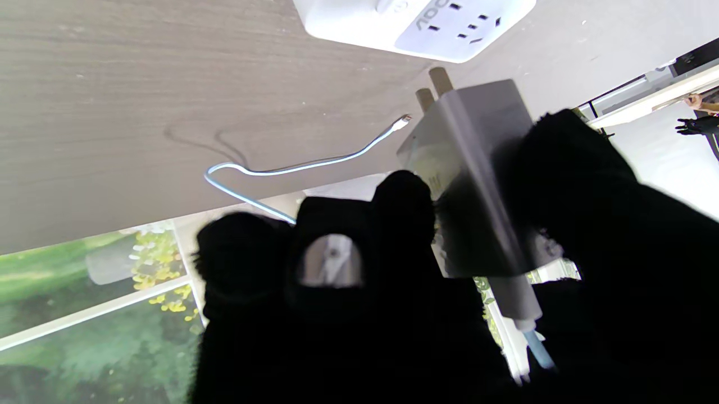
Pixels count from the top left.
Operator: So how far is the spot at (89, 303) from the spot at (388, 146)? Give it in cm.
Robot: approximately 42.2 centimetres
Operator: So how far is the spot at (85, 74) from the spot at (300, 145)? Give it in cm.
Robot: approximately 18.4 centimetres
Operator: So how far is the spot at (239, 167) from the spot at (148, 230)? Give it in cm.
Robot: approximately 21.4 centimetres
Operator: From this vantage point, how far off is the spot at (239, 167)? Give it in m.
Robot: approximately 0.300 metres
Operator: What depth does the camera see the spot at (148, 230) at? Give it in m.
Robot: approximately 0.408 metres
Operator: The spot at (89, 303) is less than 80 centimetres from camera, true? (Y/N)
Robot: Y
